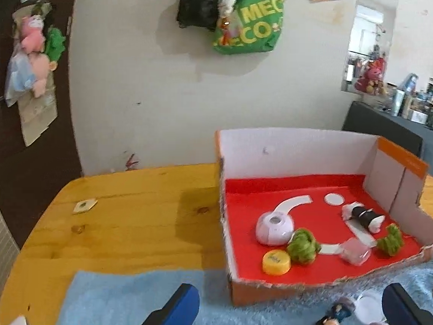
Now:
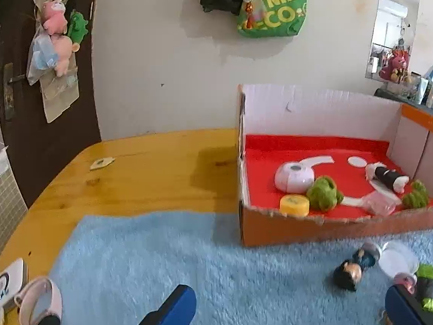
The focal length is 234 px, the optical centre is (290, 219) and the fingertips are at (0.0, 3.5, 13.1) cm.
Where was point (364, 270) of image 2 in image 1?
[342, 321]
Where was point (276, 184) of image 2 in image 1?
[258, 237]
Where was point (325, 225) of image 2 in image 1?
[305, 290]
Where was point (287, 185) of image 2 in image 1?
[268, 239]
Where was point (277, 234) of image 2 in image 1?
[263, 296]
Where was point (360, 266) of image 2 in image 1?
[338, 320]
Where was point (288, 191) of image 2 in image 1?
[270, 244]
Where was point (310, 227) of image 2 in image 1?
[292, 291]
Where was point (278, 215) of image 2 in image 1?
[264, 286]
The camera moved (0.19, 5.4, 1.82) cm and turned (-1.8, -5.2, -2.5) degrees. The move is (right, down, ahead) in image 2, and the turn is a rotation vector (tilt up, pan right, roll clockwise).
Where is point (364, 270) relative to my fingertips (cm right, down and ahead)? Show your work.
Same point in image 1: (342, 321)
Lens distortion: too large to triangulate
Depth by eye ≈ 20.1 cm
Right of the camera ≈ 6.7 cm
Down from the camera ≈ 4.6 cm
From the fingertips = (right, down, depth) − fingertips = (6.7, 4.6, 20.1) − (0.0, 3.5, 13.1) = (6.7, 1.1, 7.0) cm
Between the fingers? no
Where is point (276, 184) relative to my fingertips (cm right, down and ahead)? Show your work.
Same point in image 1: (258, 237)
Lens distortion: small
Corrected for the turn = (258, 237) rotated by (1.8, 5.2, 2.5) degrees = (279, 229)
Shift in y = 229 − 184 = 45 px
Pixels from centre = 229 − 219 = 10 px
Depth = (focal length × move down − pixels from centre × move ahead) / shift = (234 × 5.4 − 10 × 1.82) / 45 = (1263.6 − 18.2) / 45 = 1245.4 / 45 = 27.7 cm
Right of the camera = (x − centre x) × depth / focal length = (276 − 290) × 27.7 / 234 = -1.7 cm
Down from the camera = (y − centre y) × depth / focal length = (184 − 219) × 27.7 / 234 = -4.1 cm
From the fingertips = (right, down, depth) − fingertips = (-1.7, -4.1, 27.7) − (0.0, 3.5, 13.1) = (-1.7, -7.6, 14.6) cm
Between the fingers? no
